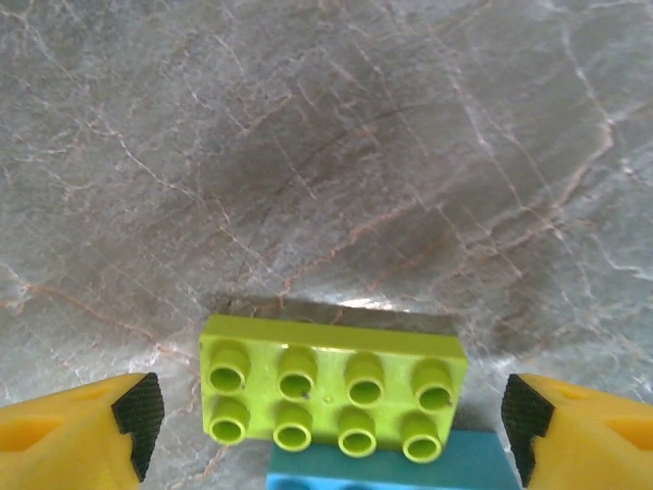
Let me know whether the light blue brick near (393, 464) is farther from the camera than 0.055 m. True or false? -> True
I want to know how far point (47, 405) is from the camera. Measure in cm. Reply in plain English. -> The estimated depth of point (47, 405) from the camera is 7.3 cm.
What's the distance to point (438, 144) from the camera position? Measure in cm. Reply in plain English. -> The distance from the camera to point (438, 144) is 8.3 cm.
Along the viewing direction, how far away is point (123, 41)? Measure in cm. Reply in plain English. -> The camera sees point (123, 41) at a depth of 7.8 cm.
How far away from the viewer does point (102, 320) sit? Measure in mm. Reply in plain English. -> Looking through the camera, point (102, 320) is about 103 mm away.
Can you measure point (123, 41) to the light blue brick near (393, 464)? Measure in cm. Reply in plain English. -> Between point (123, 41) and the light blue brick near (393, 464), the distance is 11.4 cm.
